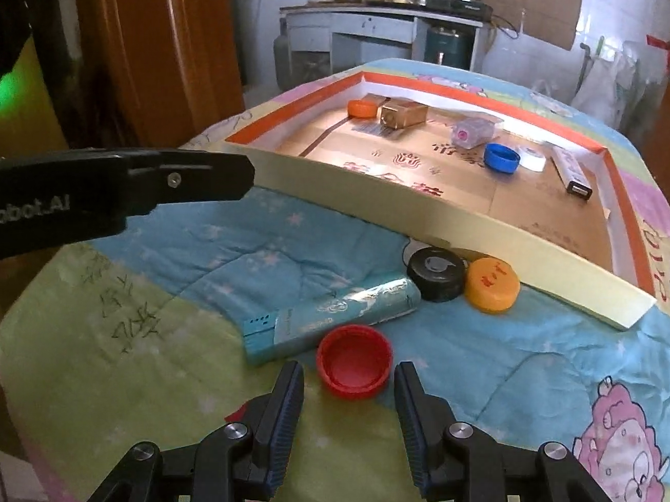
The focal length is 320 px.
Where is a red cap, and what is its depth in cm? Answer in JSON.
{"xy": [355, 359], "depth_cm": 12.8}
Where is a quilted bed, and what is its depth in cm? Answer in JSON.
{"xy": [537, 373], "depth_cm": 12.6}
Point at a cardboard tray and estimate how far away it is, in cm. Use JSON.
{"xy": [409, 222], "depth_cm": 17.4}
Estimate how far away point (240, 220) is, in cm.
19.2
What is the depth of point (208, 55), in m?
0.239
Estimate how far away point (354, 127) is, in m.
0.260
